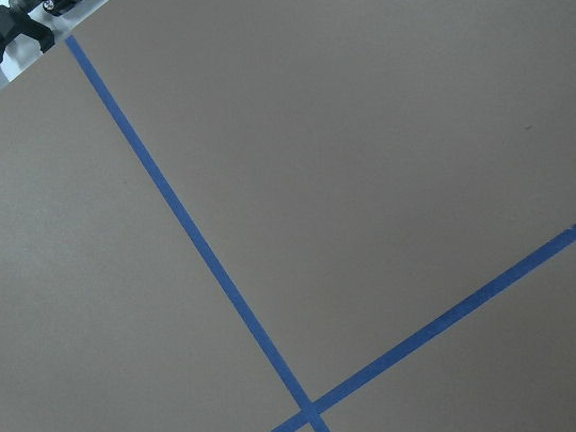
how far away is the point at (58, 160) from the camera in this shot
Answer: ~45.3 centimeters
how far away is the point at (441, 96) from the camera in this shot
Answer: ~39.1 centimeters
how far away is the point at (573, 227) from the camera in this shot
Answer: ~36.2 centimeters
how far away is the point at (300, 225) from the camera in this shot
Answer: ~40.2 centimeters
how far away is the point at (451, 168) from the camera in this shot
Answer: ~38.3 centimeters
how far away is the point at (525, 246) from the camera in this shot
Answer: ~36.7 centimeters
